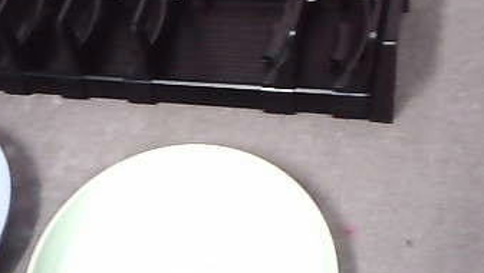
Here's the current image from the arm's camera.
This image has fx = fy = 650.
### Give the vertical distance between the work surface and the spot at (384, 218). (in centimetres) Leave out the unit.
0.0

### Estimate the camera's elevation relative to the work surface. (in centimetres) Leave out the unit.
38.5

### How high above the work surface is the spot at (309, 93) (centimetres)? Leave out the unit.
1.8

